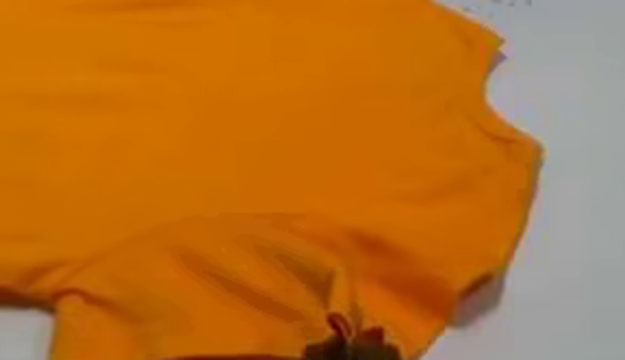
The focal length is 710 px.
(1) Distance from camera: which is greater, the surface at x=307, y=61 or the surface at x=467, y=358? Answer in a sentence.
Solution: Seen from the camera, of the surface at x=307, y=61 and the surface at x=467, y=358 the further one is the surface at x=307, y=61.
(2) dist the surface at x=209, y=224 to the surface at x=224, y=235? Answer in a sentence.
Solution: The estimated distance from the surface at x=224, y=235 to the surface at x=209, y=224 is 1.1 centimeters.
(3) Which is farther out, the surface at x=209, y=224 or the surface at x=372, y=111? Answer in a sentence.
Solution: Out of the surface at x=209, y=224 and the surface at x=372, y=111, the one further from the camera is the surface at x=372, y=111.
